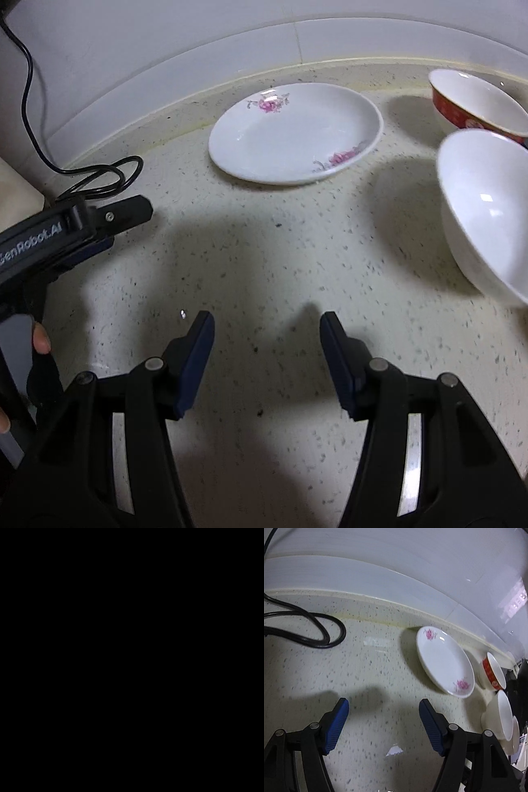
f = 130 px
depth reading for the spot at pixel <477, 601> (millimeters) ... 234
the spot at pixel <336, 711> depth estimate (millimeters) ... 85
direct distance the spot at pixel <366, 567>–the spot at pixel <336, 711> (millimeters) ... 174
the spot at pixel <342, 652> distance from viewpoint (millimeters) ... 163
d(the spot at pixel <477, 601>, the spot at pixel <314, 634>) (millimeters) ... 327
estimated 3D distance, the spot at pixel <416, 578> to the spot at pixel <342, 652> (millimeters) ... 157
